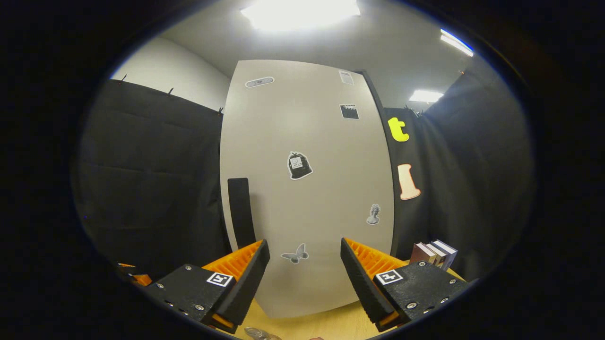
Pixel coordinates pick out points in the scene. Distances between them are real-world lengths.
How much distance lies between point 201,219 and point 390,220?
1106 mm

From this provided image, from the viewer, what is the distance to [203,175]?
99.8 centimetres

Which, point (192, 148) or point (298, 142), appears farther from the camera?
point (192, 148)

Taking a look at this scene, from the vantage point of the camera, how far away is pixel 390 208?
0.287m

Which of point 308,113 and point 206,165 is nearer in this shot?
point 308,113

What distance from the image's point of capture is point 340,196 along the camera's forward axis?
0.271 metres

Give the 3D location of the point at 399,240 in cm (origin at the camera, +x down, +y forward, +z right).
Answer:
(49.6, 75.1, 62.8)

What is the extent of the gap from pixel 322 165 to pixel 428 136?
1159 mm

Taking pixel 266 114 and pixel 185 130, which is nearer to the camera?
pixel 266 114

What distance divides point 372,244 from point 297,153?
270 millimetres

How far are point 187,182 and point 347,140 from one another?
1.097m

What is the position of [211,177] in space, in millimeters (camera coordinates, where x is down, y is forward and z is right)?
(37, 988, -698)

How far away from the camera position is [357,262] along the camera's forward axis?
0.091 m

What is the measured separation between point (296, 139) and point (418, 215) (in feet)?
3.293

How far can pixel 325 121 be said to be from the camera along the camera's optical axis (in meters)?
0.283

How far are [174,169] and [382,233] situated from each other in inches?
46.95

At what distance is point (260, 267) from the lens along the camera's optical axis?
104 millimetres

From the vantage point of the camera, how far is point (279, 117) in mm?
258

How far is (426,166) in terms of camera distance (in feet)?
2.770

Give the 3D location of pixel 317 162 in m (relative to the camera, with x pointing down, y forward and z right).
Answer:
(-0.023, 0.269, 0.024)

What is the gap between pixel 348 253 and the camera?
0.115 meters
